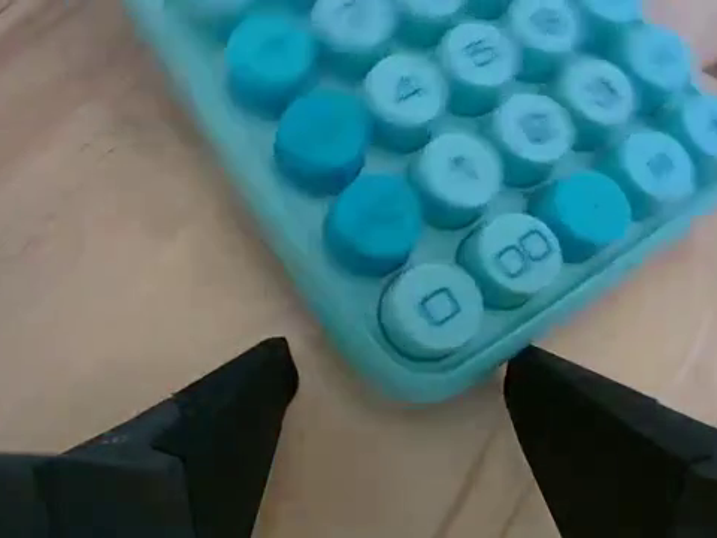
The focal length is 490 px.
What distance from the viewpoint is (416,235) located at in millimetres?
90

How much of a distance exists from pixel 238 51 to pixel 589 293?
8.5 cm

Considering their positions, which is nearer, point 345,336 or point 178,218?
point 345,336

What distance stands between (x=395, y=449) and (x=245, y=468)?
0.032 meters

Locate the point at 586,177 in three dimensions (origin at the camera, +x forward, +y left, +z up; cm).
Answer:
(9.7, -4.5, 1.8)

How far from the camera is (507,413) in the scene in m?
0.103

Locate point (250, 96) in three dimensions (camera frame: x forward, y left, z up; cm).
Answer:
(9.6, 2.2, 3.4)

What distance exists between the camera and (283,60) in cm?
9.5

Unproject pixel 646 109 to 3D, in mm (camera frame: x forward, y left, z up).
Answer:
(109, -63, 35)

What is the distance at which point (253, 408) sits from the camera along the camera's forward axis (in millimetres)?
84

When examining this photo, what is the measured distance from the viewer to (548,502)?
83 millimetres

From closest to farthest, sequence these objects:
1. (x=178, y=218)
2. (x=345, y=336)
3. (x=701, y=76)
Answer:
(x=345, y=336), (x=178, y=218), (x=701, y=76)

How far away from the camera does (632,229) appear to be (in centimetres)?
10.2

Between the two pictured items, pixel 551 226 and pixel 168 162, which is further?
pixel 168 162

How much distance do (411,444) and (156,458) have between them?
0.186 ft

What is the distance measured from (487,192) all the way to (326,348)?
4.6cm

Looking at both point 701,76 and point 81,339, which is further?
point 701,76

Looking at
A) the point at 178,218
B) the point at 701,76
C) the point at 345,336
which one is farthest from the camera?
the point at 701,76

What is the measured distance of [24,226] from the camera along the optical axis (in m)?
0.108

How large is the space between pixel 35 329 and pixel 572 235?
113 millimetres

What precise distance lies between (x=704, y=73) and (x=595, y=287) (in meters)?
0.086

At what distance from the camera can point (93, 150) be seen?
11.6cm

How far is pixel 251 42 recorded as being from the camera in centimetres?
9.5
